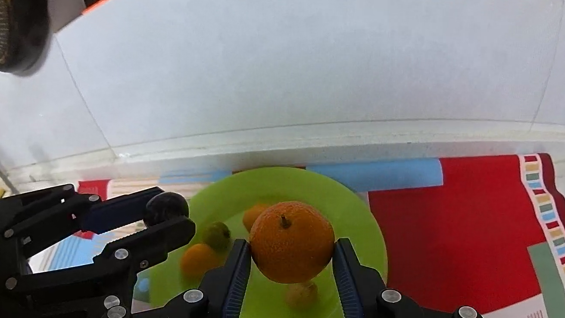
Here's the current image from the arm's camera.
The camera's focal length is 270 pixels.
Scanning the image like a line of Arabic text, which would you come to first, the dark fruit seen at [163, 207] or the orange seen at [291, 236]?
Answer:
The orange
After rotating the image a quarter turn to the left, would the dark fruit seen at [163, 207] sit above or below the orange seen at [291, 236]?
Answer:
Below
